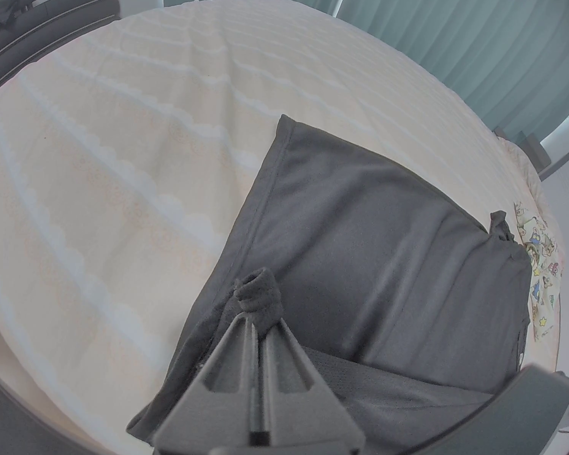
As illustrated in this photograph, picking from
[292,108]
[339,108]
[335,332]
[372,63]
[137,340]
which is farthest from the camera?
[372,63]

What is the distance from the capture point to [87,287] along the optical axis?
0.289 feet

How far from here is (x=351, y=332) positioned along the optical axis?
12.7 cm

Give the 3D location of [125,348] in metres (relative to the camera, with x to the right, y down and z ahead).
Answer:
(-0.092, 0.075, 0.086)

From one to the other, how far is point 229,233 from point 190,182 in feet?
0.172

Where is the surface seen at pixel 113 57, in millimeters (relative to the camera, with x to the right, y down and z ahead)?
(-260, -268, 170)

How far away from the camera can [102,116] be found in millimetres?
132

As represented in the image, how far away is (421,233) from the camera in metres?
0.185

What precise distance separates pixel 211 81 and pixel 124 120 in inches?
4.45

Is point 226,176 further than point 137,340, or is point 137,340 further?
point 226,176

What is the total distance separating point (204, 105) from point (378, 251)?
218 millimetres

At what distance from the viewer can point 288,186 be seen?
15.7 centimetres

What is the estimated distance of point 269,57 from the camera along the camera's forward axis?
255mm

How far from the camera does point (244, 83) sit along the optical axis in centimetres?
20.6

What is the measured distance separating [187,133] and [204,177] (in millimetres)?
54

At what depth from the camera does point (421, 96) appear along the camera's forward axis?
0.424m

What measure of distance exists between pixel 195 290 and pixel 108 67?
0.336 m

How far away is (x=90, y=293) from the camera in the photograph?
0.088m

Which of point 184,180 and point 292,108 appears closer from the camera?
point 184,180

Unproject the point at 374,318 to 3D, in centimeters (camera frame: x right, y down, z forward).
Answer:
(6.7, 6.7, 13.6)

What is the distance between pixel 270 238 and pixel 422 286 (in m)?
0.149

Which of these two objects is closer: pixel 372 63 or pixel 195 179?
pixel 195 179

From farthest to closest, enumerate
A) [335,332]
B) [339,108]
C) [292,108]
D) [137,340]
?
[339,108] > [292,108] > [335,332] > [137,340]
